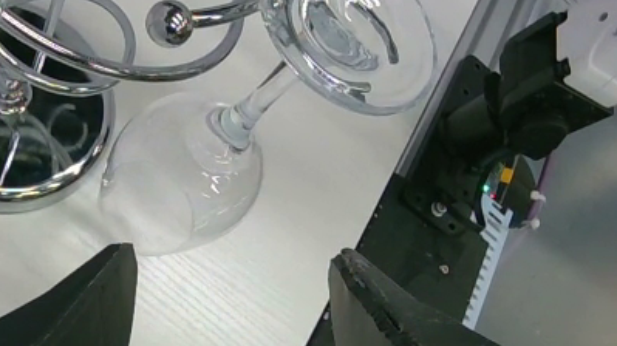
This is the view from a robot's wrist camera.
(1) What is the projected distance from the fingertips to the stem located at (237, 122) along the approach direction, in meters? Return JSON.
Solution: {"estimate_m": 0.11}
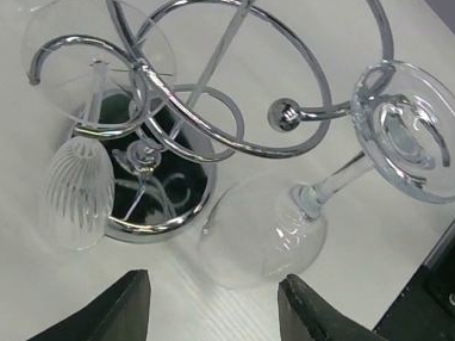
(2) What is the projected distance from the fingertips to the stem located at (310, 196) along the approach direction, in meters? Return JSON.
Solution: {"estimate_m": 0.11}
